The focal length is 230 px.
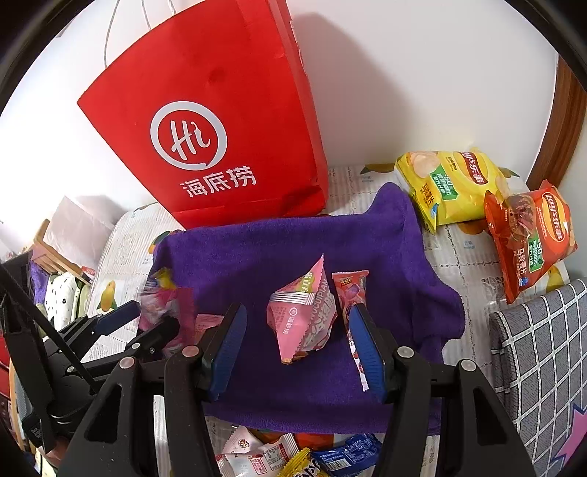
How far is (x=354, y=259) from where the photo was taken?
240 mm

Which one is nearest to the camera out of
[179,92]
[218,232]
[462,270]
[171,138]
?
[179,92]

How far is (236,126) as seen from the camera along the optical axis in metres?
0.172

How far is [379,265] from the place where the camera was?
22.9 centimetres

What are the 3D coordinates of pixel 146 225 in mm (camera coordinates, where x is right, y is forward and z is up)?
(-310, 386, 50)

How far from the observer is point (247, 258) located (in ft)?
0.891

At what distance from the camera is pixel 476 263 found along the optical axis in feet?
0.679

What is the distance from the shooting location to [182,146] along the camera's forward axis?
18.8cm

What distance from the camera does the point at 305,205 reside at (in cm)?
26.6

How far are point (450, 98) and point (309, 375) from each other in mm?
396

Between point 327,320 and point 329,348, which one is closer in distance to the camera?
point 327,320

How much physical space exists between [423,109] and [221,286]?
0.368 meters

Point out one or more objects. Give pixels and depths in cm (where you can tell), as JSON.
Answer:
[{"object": "towel", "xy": [275, 249], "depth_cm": 26.6}, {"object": "grey checked cushion", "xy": [543, 349]}, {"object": "pink packet", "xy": [301, 319], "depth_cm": 15.0}, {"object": "red paper bag", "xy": [220, 128], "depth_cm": 17.3}, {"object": "long red-pink packet", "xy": [350, 294], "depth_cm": 20.4}]

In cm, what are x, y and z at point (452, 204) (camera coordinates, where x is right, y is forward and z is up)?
(17.4, 20.8, 5.1)

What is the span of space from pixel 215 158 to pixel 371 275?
0.660 feet

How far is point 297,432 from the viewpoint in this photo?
140 millimetres

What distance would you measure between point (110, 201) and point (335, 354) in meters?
0.612
